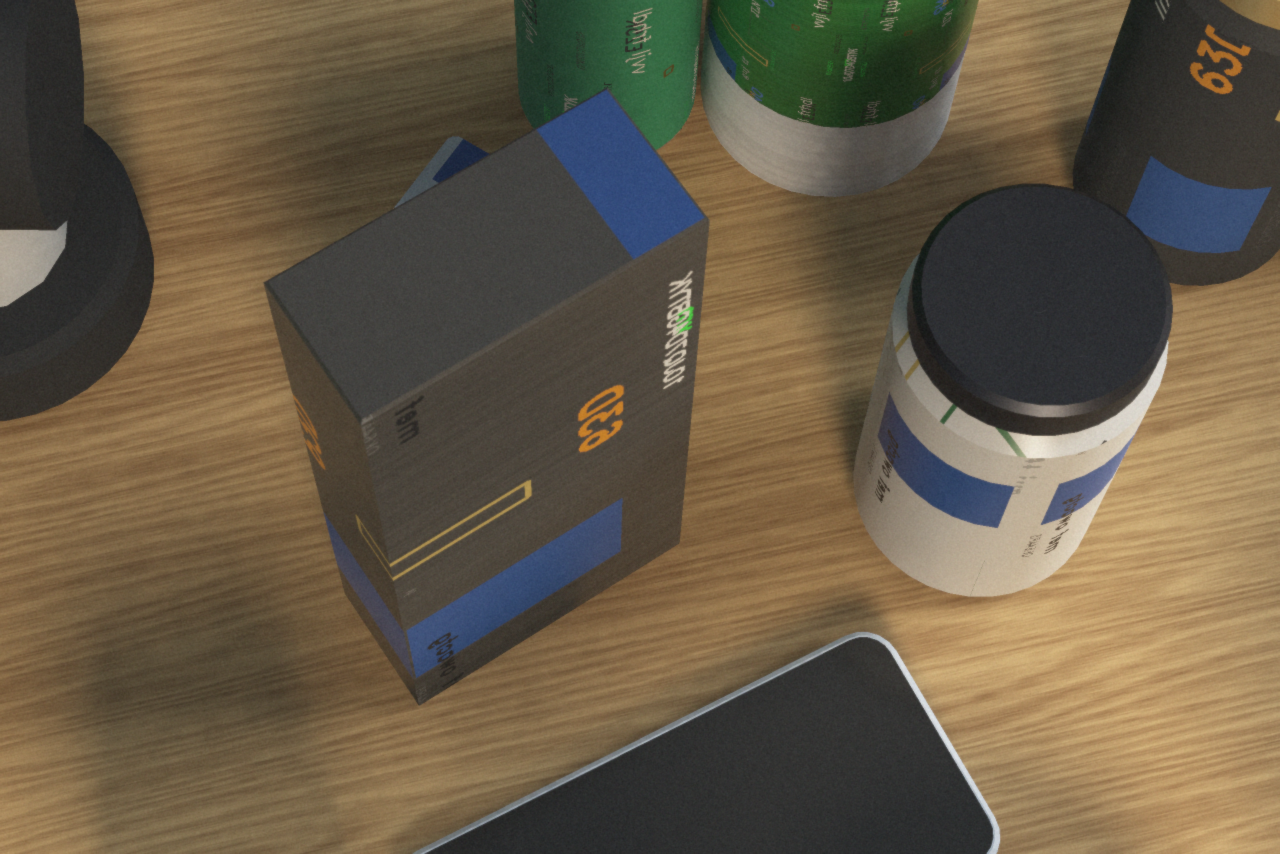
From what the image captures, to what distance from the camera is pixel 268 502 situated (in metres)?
0.699

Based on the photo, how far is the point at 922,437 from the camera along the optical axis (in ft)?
2.015

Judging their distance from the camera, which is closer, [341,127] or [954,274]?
[954,274]

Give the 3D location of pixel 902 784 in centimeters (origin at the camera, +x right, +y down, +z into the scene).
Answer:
(6.9, 9.4, 66.1)

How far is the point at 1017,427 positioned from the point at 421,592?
5.80 inches

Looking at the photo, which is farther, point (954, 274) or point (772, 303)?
point (772, 303)

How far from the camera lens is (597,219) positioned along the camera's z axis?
0.522m

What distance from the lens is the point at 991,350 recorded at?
23.03 inches

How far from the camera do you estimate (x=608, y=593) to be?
2.264 ft

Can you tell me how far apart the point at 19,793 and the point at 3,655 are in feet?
0.129

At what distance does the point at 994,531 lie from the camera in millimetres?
640

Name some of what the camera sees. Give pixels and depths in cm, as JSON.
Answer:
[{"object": "box", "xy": [501, 389], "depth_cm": 53.0}]

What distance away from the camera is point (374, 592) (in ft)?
2.061

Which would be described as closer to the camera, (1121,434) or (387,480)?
(387,480)

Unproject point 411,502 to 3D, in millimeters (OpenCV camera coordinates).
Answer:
(-50, 17, 552)

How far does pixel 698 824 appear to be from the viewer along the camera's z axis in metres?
0.656

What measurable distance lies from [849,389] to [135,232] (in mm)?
206

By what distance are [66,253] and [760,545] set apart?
0.208 m
